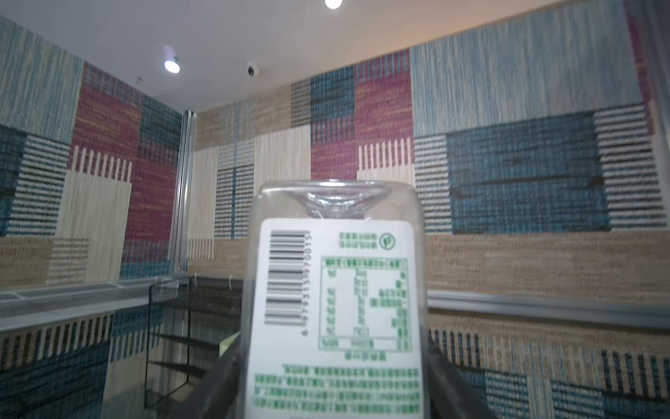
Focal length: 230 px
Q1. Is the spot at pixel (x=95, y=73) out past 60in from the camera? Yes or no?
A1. No.

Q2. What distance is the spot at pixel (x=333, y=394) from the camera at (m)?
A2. The spot at pixel (x=333, y=394) sits about 0.067m away.

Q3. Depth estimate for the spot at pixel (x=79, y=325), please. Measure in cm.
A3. Close to 58.0cm.

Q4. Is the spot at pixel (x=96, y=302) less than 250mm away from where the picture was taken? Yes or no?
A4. No.

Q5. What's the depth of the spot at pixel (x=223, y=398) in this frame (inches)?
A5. About 2.9in from the camera.

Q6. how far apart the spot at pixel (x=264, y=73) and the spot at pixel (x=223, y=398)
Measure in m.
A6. Estimated: 0.736m.

